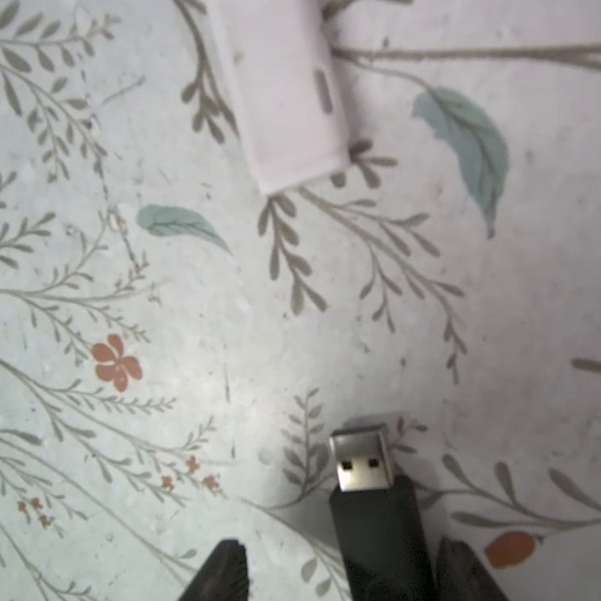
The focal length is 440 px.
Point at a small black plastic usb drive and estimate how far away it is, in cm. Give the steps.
Location: (375, 499)
Edge pixels: (344, 559), (424, 541)
Size in the image = √((424 - 344)² + (559 - 541)²) = 82 px
Physical size ≈ 1.9 cm
Distance = focal length × physical size / size in the image = 440 × 1.9 / 82 = 10.2 cm
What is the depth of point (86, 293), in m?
0.112
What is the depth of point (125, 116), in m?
0.100
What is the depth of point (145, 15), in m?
0.094
